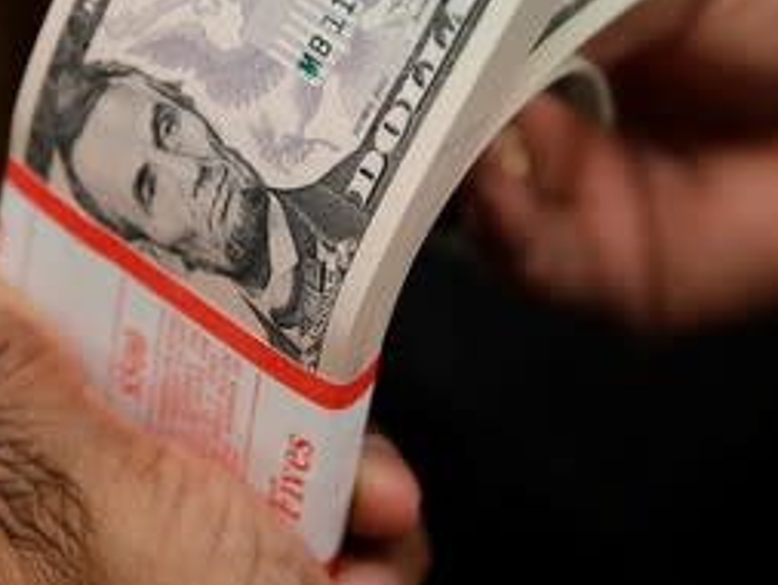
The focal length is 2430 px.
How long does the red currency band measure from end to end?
about 0.064 meters
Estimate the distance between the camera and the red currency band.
about 0.379 meters
